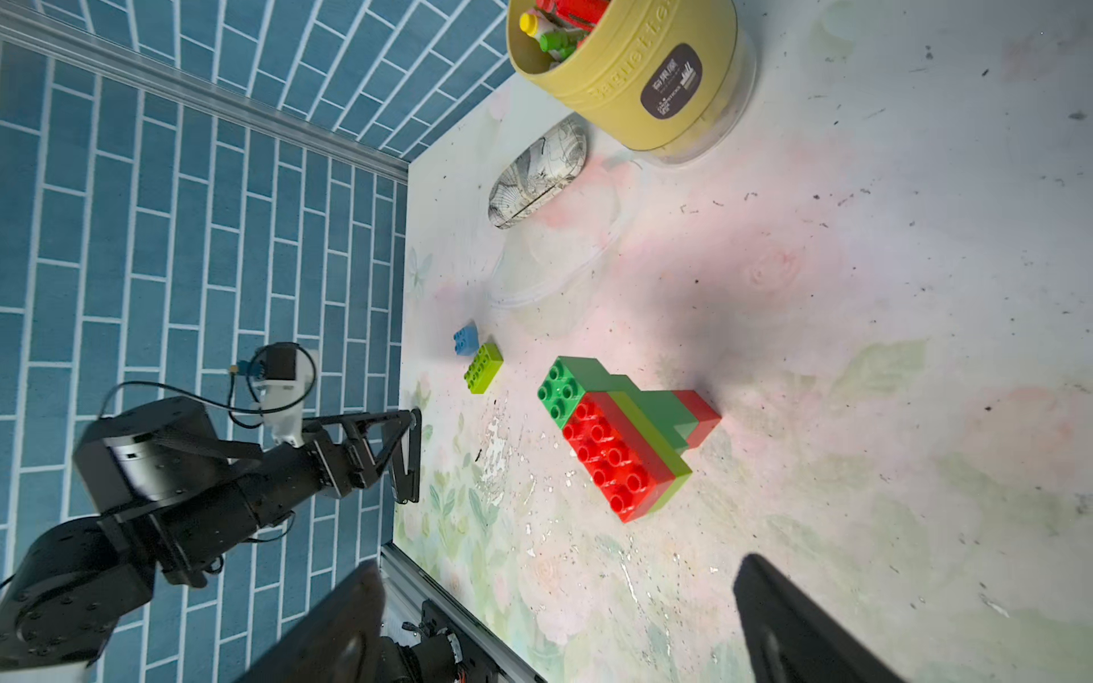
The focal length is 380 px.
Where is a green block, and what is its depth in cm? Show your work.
Pixel: (487, 361)
Opposite edges: (470, 390), (496, 347)
Size in the image = √((496 − 470)² + (390 − 347)²) = 50 px
Real size ≈ 7.4 cm
Distance from the camera = focal length × real size ÷ size in the image = 380 × 7.4 ÷ 50 = 56.2 cm
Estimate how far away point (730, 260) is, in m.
0.309
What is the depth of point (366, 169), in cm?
80.4
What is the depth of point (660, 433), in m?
0.232
